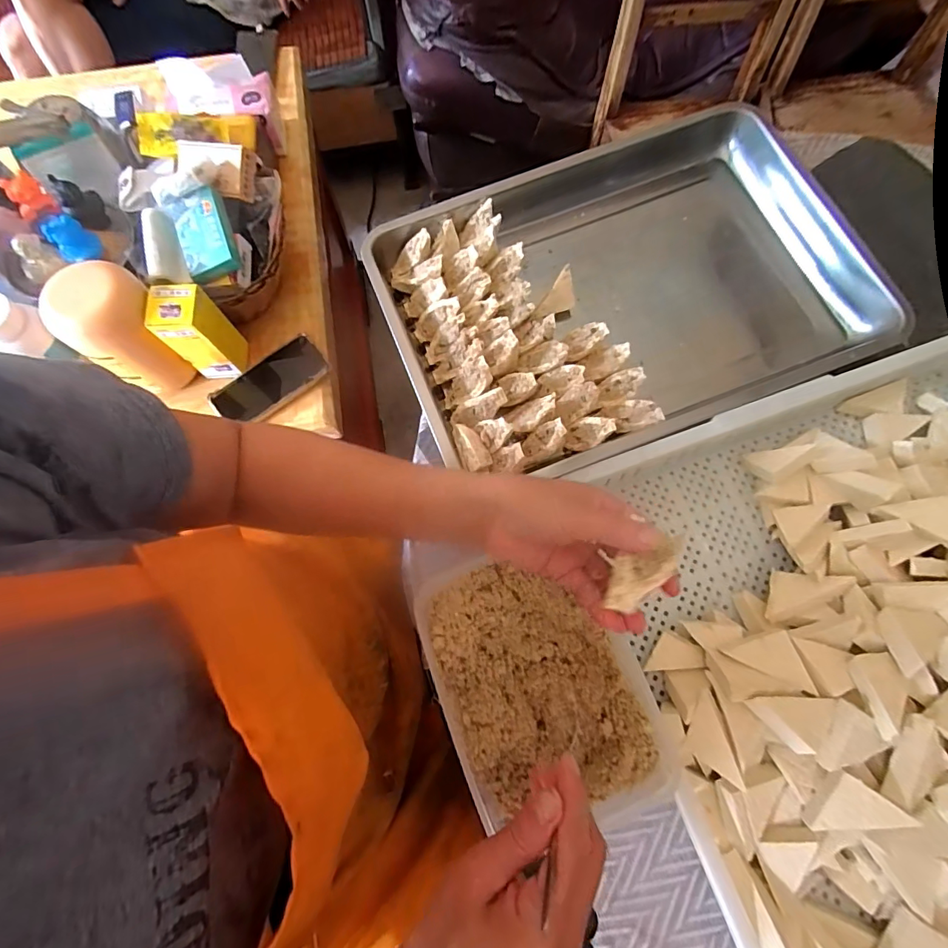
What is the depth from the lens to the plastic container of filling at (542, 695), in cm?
38.1
